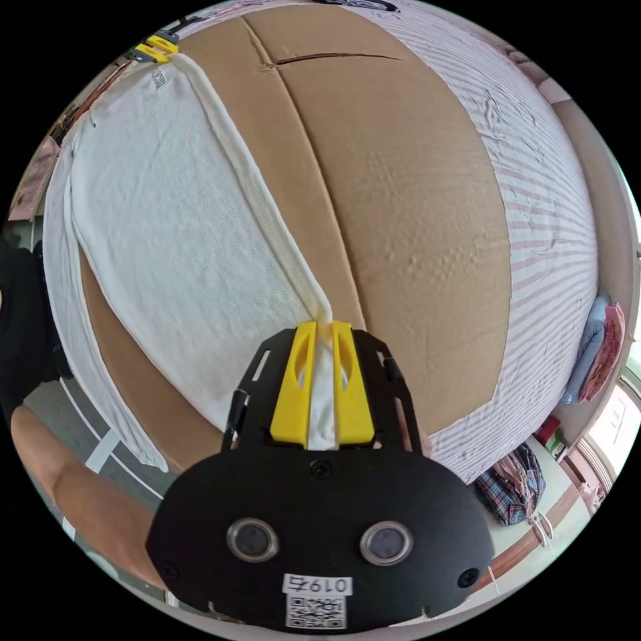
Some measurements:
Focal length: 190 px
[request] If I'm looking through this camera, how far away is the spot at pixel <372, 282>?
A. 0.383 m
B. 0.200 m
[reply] B
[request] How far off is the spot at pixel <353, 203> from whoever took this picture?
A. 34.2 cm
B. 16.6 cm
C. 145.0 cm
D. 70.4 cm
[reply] B
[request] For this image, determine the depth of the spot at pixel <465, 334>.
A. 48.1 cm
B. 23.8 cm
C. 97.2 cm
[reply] B
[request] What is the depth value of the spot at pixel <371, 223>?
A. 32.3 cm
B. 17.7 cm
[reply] B
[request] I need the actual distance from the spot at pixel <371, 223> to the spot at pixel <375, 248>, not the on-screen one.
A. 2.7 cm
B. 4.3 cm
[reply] A
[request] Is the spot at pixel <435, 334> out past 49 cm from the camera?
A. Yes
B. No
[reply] B
